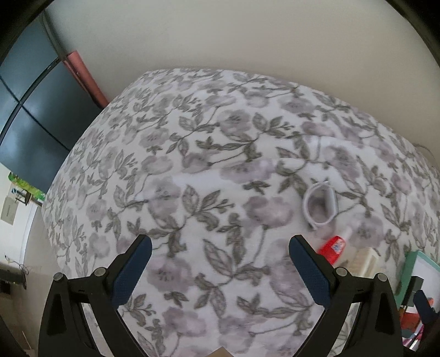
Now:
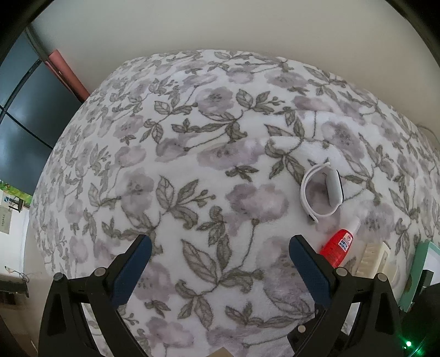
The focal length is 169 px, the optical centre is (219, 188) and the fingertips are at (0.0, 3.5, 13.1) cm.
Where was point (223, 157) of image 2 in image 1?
[241, 173]
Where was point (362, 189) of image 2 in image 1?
[355, 204]
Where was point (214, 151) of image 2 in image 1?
[234, 168]
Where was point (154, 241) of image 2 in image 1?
[178, 240]
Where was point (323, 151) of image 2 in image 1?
[324, 171]
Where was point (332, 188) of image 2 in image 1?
[328, 202]
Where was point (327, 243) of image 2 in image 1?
[323, 247]
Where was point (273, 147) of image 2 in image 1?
[282, 166]
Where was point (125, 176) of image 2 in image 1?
[153, 182]
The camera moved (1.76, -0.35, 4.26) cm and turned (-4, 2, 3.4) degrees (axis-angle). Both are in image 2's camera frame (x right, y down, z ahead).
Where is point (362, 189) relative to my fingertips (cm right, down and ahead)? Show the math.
Same point in image 1: (355, 204)
Lens distortion: large, but it mostly cancels out here
Corrected for the turn = (355, 204) rotated by (4, -2, -3.4) degrees = (346, 184)
Shift in x = 346 − 362 = -16 px
Pixels from centre = 346 − 219 = 127 px
Depth = (focal length × move right − pixels from centre × move ahead) / shift = (169 × 1.76 − 127 × 4.26) / (-16) = (297.44 − 541.02) / (-16) = -243.58 / (-16) = 15.2 cm
Right of the camera ≈ 17.5 cm
Down from the camera ≈ 0.1 cm
From the fingertips = (right, down, depth) − fingertips = (17.5, 0.1, 15.2) − (0.0, 3.5, 13.1) = (17.5, -3.4, 2.1) cm
Is that point where the fingertips would close? no
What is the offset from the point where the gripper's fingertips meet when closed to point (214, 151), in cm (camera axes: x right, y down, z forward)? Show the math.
Same point in image 1: (234, 168)
Lens distortion: small
Corrected for the turn = (234, 168) rotated by (4, -2, -3.4) degrees = (227, 155)
Shift in x = 227 − 214 = 13 px
Pixels from centre = 227 − 219 = 8 px
Depth = (focal length × move right − pixels from centre × move ahead) / shift = (169 × 1.76 − 8 × 4.26) / 13 = (297.44 − 34.08) / 13 = 263.36 / 13 = 20.3 cm
Right of the camera = (x − centre x) × depth / focal length = (214 − 219) × 20.3 / 169 = -0.6 cm
Down from the camera = (y − centre y) × depth / focal length = (151 − 188) × 20.3 / 169 = -4.4 cm
From the fingertips = (right, down, depth) − fingertips = (-0.6, -4.4, 20.3) − (0.0, 3.5, 13.1) = (-0.6, -7.9, 7.2) cm
Is that point where the fingertips would close? no
